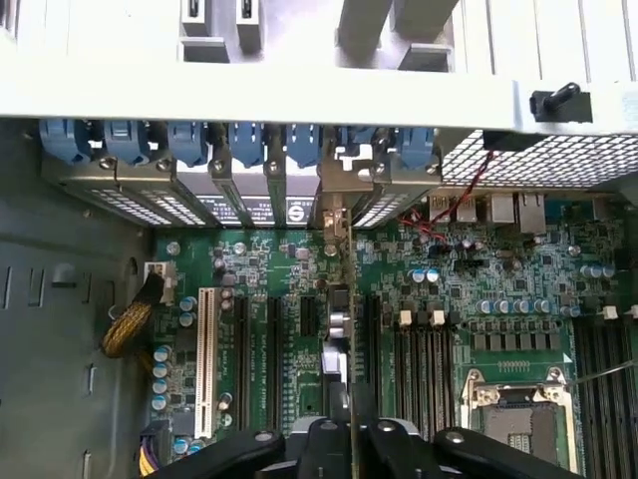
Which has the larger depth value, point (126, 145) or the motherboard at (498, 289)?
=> motherboard at (498, 289)
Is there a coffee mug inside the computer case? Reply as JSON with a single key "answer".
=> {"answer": "no"}
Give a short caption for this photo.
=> Robot gripper working inside an open computer case
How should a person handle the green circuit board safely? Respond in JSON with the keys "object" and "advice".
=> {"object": "green circuit board", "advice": "Disconnect the power, ground yourself against static, and hold it by the edges without touching the contacts."}
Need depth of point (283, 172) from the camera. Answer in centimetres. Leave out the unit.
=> 14.9
